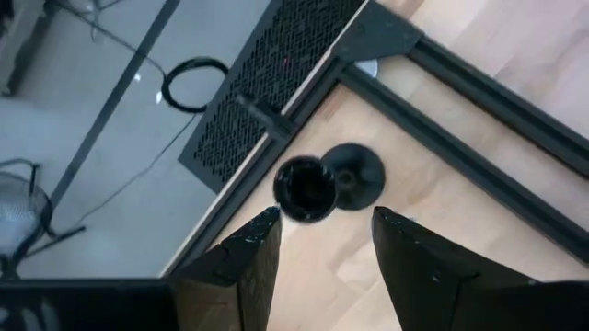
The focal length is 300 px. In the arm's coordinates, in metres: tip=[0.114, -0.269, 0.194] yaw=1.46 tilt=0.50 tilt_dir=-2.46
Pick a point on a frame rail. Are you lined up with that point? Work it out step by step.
Frame rail: at (480, 92)
Where the gripper would land: (380, 184)
Offset right in the image ≈ 0.084 m
Offset up in the image ≈ 0.083 m
Image right, in the arm's axes = (cos(yaw), sin(yaw)) = (cos(1.46), sin(1.46)) = (0.111, 0.994)
Image up, in the arm's axes = (-sin(yaw), cos(yaw)) = (-0.994, 0.111)
Move = offset right * image right + offset up * image up = 0.084 * (0.111, 0.994) + 0.083 * (-0.994, 0.111) = (-0.073, 0.093) m
Goal = tip + move = (0.114, -0.269) + (-0.073, 0.093) = (0.041, -0.176) m
Length of the move = sqrt((-0.073)^2 + 0.093^2) = 0.118 m
Lined up (within 0.02 m)? 0.118 >= 0.02, so no
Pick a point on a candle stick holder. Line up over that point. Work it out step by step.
Candle stick holder: at (328, 184)
Where the gripper would land: (380, 184)
Offset right in the image ≈ -0.009 m
Offset up in the image ≈ 0.009 m
Image right, in the arm's axes = (cos(yaw), sin(yaw)) = (cos(1.46), sin(1.46)) = (0.111, 0.994)
Image up, in the arm's axes = (-sin(yaw), cos(yaw)) = (-0.994, 0.111)
Move = offset right * image right + offset up * image up = -0.009 * (0.111, 0.994) + 0.009 * (-0.994, 0.111) = (-0.010, -0.008) m
Goal = tip + move = (0.114, -0.269) + (-0.010, -0.008) = (0.104, -0.277) m
Length of the move = sqrt((-0.010)^2 + (-0.008)^2) = 0.013 m
Lined up to begin with (within 0.02 m)? 0.013 < 0.02, so yes
